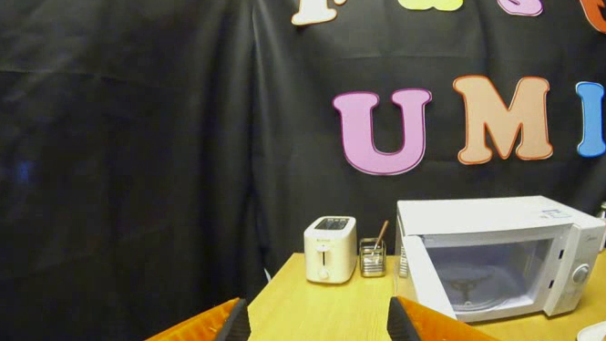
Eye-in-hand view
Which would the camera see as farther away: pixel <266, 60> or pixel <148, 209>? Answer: Pixel <266, 60>.
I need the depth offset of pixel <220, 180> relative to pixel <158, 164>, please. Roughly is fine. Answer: About 23 cm.
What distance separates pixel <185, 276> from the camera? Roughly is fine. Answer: About 65 cm.
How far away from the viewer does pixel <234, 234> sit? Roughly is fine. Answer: About 89 cm.
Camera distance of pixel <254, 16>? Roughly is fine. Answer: About 98 cm.
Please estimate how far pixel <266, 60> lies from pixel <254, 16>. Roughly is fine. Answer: About 24 cm.
